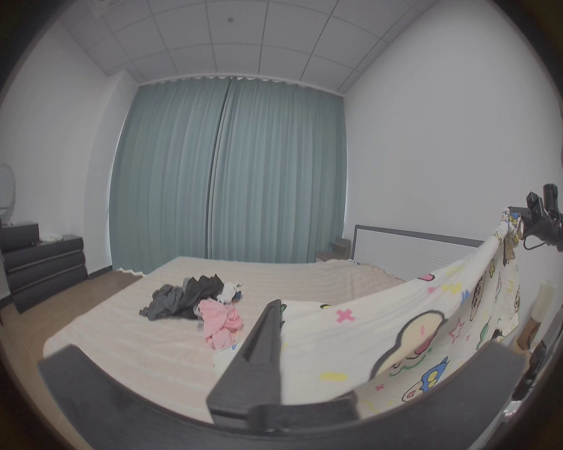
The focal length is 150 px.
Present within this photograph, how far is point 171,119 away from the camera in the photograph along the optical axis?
1489 millimetres

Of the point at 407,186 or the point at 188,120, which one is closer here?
the point at 407,186

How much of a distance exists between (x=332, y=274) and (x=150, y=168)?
2.414 m

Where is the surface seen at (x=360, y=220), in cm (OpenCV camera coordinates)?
(92.4, -5.1, 163.7)

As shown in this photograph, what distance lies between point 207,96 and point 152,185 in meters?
1.410

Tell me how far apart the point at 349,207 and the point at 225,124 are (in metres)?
1.924

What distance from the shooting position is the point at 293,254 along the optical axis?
1.906 metres

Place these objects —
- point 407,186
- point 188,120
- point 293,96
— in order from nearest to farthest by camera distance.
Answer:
point 407,186, point 188,120, point 293,96

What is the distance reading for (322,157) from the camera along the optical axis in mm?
1886

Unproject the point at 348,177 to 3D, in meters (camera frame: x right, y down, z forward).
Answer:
(0.920, -0.638, 1.911)

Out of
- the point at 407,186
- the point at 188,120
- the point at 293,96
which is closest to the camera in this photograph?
the point at 407,186

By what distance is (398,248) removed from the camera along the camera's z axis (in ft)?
3.517

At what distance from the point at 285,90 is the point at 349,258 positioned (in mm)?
2467

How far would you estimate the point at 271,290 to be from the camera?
3.182 ft

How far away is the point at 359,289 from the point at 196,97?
283.4cm

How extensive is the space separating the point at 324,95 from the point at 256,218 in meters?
2.133

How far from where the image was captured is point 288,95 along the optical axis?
176.0 cm

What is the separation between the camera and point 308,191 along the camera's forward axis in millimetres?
1876

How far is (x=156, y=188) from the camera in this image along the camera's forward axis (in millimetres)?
1539

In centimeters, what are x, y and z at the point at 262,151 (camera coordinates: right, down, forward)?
(-23.3, -89.1, 173.7)

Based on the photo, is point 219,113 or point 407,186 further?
point 219,113

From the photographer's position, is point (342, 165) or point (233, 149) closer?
point (233, 149)

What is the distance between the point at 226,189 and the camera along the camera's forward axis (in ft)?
5.552
